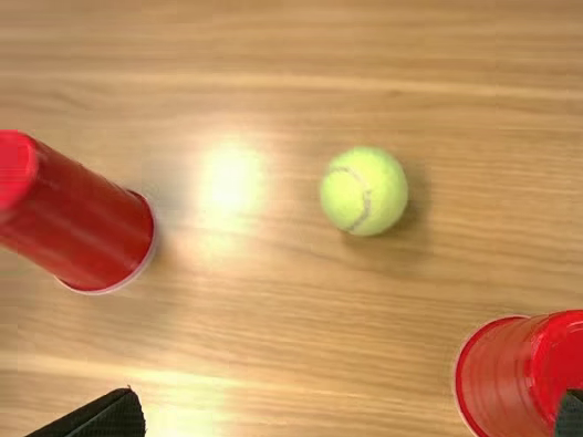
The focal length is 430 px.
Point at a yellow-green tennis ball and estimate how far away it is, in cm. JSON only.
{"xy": [363, 191], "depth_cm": 29.1}
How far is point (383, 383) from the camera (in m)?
0.309
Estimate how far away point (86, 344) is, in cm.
33.6
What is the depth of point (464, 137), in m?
0.367
